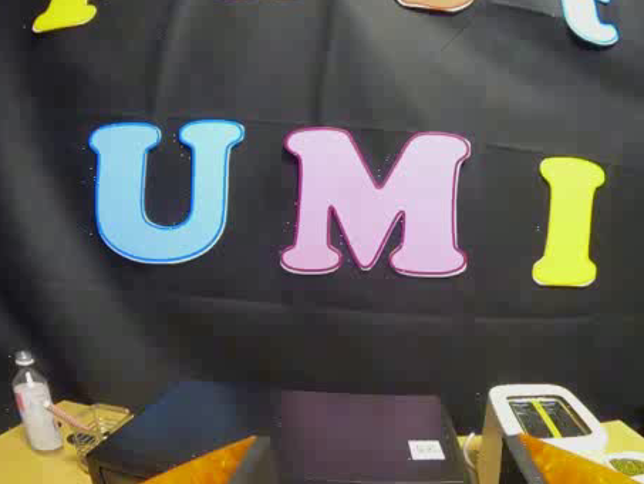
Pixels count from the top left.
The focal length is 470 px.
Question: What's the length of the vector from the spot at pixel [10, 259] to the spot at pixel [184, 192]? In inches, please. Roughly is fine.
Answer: Around 17 in

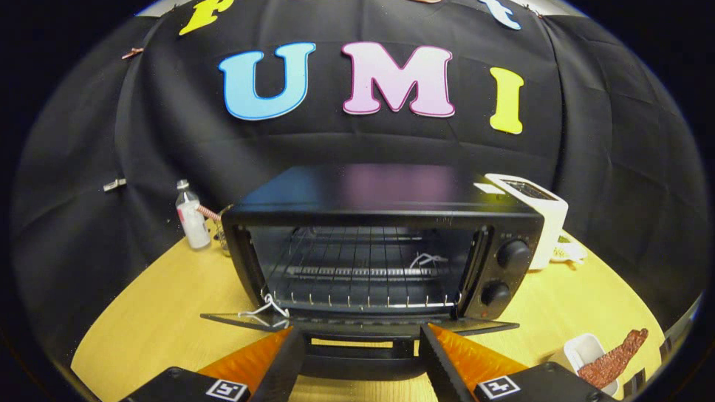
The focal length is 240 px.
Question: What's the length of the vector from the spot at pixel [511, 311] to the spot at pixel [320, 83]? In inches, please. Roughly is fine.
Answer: Around 31 in

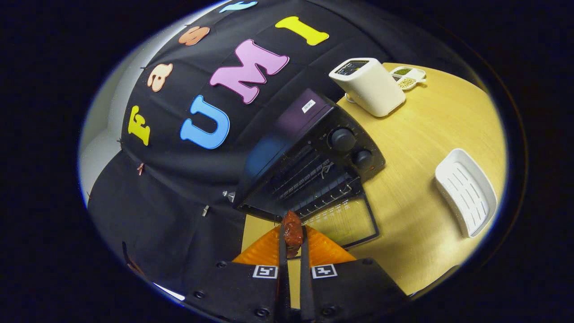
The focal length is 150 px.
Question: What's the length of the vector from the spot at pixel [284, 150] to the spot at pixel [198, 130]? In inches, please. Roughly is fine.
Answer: Around 30 in

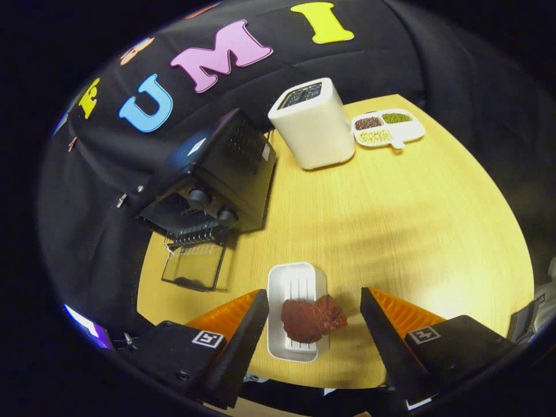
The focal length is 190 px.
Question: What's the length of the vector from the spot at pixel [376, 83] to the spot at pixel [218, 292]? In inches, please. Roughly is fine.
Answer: Around 36 in

